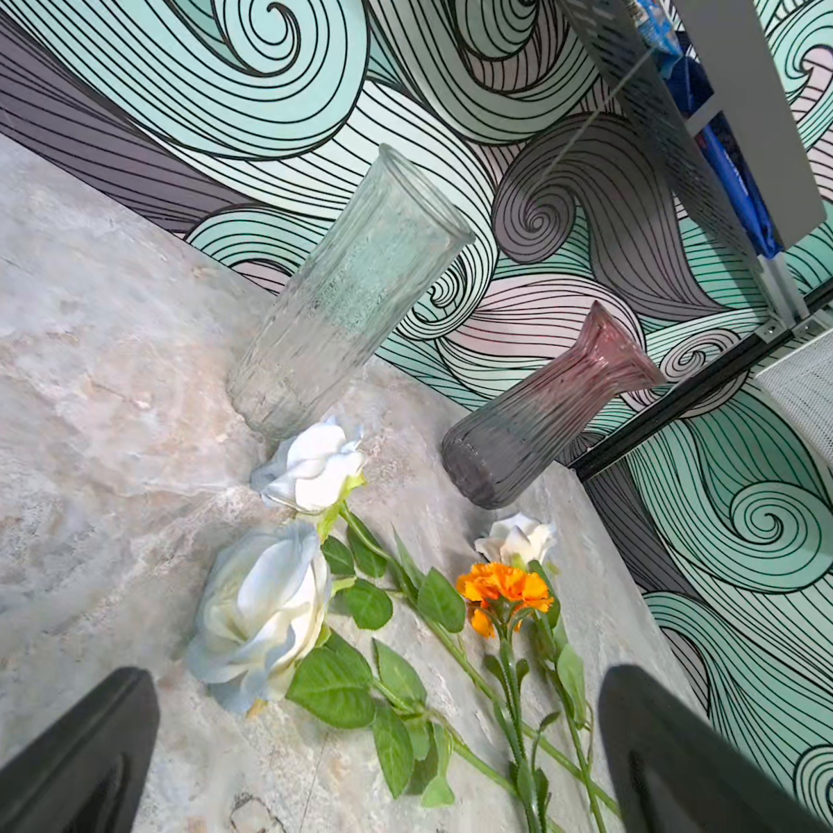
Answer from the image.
If the purple-brown vase at (507, 441) and the white rose at (267, 588) swapped places, would the purple-brown vase at (507, 441) end up farther right in the picture?
Answer:
no
Of the two ends of the x-interval covering the white rose at (267, 588) and the purple-brown vase at (507, 441), which, right or left, is set by the white rose at (267, 588)?
Answer:
left
